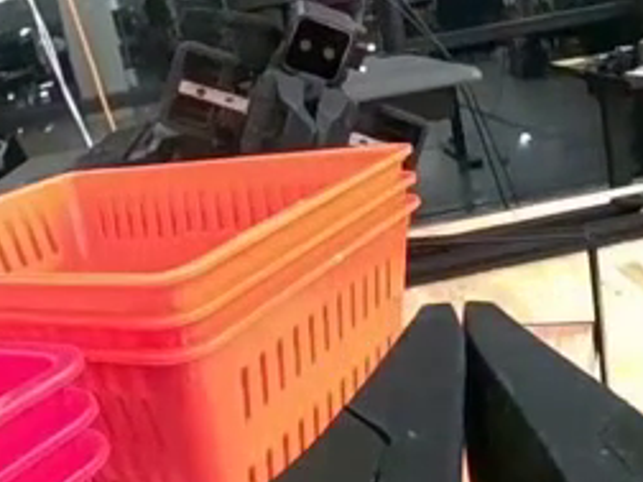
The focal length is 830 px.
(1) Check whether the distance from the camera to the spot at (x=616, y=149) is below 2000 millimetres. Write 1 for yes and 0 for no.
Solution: 0
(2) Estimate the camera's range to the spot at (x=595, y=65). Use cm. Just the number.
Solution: 290.8
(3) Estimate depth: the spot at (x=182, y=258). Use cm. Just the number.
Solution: 30.6
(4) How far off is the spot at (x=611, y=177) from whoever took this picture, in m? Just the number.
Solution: 3.066
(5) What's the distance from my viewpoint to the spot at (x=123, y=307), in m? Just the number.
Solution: 0.190
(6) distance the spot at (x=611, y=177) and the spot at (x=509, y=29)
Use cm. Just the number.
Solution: 148.1
